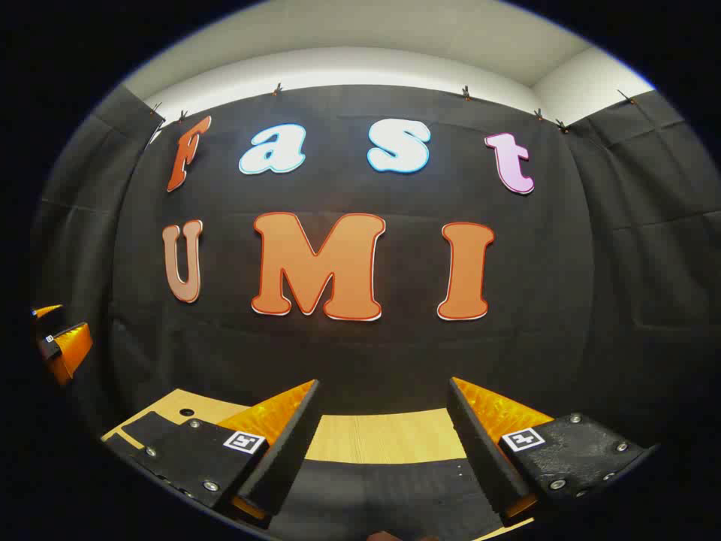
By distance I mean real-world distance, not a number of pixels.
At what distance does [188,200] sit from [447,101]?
3.096 feet

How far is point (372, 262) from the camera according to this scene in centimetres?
60.2

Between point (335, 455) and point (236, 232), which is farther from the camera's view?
point (236, 232)

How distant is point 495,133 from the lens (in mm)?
602

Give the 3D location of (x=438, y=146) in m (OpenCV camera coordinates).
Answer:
(0.223, -0.421, 0.598)

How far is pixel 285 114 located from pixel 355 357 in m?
0.871

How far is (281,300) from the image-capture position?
0.607m

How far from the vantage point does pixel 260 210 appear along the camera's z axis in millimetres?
605

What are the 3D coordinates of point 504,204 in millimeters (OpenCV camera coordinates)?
(429, -233, 609)

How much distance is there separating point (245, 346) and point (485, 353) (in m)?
0.727

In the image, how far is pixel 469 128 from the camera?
1.961ft

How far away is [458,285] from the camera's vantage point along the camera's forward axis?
0.610 meters

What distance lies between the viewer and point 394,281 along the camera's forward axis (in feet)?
1.989

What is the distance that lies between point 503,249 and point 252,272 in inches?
28.11

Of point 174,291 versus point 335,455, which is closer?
point 335,455

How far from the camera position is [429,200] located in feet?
1.982

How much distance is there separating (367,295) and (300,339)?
0.228 meters

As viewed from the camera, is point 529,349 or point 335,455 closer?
point 335,455

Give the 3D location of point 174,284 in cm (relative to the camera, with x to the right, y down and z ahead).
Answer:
(-63.1, 4.6, 63.4)

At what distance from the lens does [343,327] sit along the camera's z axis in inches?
24.08

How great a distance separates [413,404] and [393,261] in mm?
515
